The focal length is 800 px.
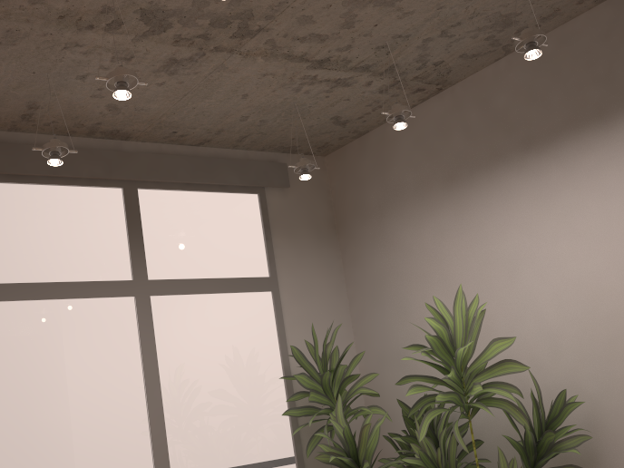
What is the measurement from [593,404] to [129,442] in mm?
2556

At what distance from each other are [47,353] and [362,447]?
1848 millimetres

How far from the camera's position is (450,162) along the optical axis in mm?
5057

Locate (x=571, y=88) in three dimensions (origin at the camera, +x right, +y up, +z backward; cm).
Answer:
(136, 76, -440)

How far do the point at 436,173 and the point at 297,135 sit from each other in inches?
38.6

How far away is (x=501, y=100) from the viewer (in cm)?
476

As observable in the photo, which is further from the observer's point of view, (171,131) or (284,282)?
(284,282)

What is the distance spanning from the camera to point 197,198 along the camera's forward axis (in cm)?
525

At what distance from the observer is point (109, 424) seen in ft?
14.7

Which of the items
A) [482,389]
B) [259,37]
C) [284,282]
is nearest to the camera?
[482,389]

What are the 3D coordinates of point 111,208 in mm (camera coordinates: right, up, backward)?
(-1233, 160, -4855)

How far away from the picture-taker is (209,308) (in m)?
5.08

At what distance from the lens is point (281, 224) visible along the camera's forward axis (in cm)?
562

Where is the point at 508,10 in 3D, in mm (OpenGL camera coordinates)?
(973, 1110, -4177)

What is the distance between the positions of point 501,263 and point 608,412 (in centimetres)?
102

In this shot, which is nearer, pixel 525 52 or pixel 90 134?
pixel 525 52

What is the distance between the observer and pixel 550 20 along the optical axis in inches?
172

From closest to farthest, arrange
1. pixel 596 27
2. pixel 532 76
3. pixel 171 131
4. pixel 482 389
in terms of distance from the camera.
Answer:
pixel 482 389, pixel 596 27, pixel 532 76, pixel 171 131

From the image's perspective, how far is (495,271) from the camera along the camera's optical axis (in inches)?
188

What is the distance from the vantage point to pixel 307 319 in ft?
18.2

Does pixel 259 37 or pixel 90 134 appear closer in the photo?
pixel 259 37

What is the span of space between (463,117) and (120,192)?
2146mm

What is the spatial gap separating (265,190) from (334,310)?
3.23ft
